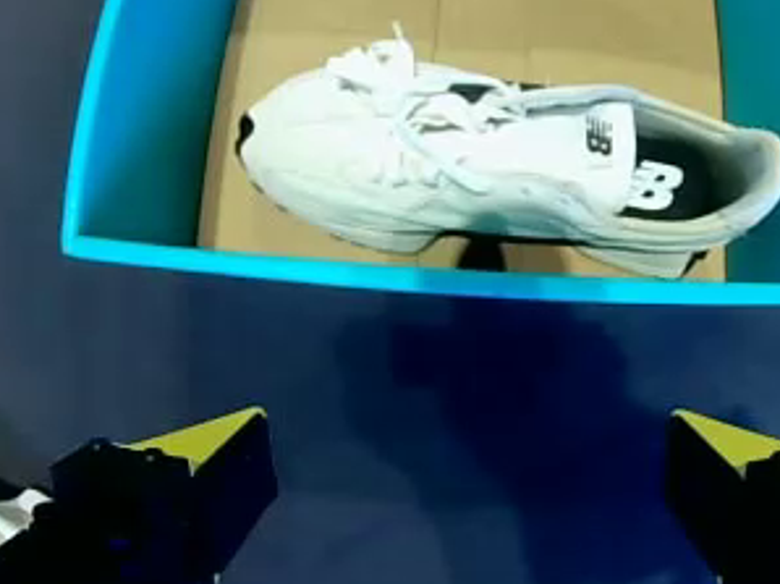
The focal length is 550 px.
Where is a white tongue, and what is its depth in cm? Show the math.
Position in the image: (582, 150)
Opposite edges: (467, 158), (634, 158)
Span in the image = 634 - 467 = 167 px
Physical span ≈ 7.5 cm
Distance = focal length × physical span / span in the image = 550 × 7.5 / 167 = 24.7 cm
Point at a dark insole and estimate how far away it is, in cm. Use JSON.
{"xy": [676, 189], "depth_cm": 30.1}
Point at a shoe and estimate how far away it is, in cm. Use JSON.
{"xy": [396, 153], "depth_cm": 25.9}
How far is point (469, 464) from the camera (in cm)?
33.0
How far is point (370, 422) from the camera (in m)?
0.328
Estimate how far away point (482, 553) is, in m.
0.324
